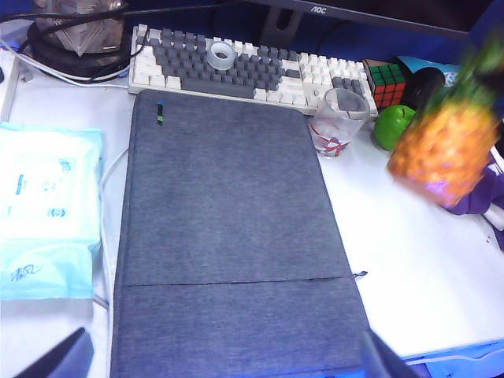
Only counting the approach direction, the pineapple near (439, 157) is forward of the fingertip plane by 29.7 centimetres.
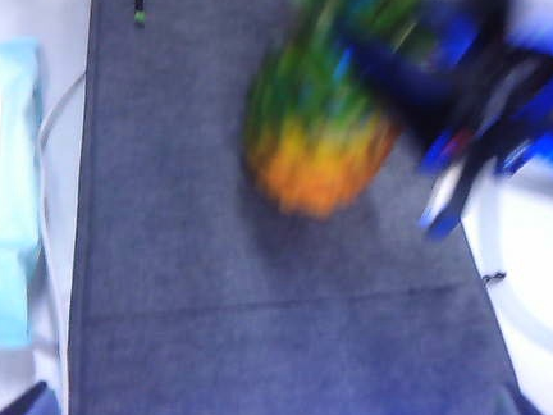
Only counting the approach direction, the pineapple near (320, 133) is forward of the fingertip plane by 25.1 centimetres.
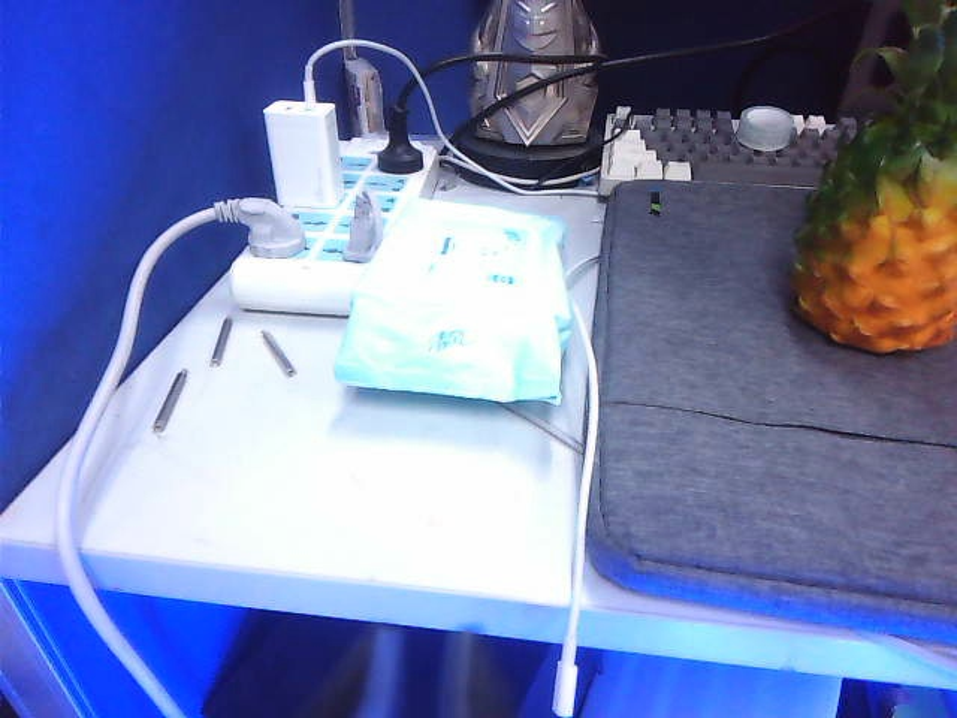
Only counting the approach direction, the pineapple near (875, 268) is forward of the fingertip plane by 27.3 centimetres.
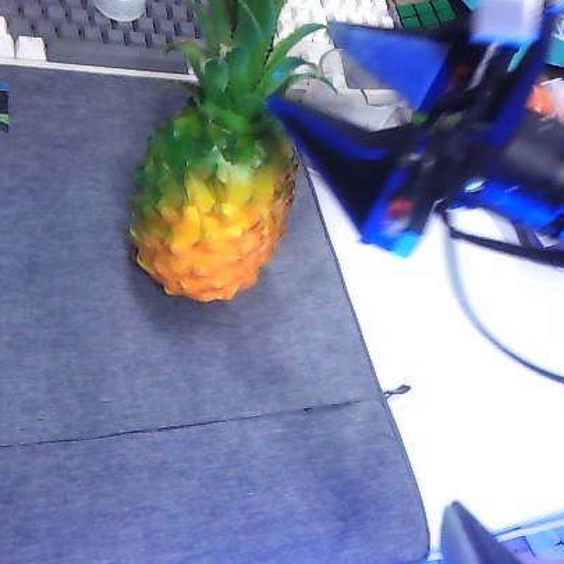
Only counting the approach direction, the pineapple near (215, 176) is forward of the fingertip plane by 25.9 centimetres.
